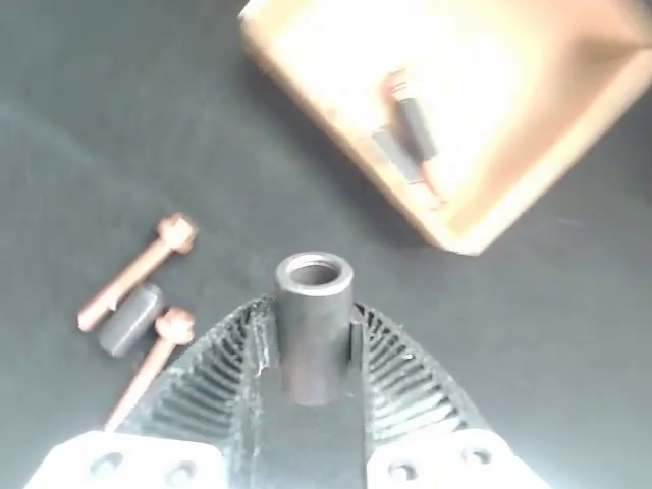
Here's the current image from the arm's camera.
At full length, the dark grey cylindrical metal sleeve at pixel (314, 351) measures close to 4.2 centimeters.
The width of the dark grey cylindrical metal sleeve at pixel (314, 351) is 1.9 centimeters.
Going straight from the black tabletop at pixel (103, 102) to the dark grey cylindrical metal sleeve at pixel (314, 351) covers 20.4 centimeters.
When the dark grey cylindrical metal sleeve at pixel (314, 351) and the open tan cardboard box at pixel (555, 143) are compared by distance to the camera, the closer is the dark grey cylindrical metal sleeve.
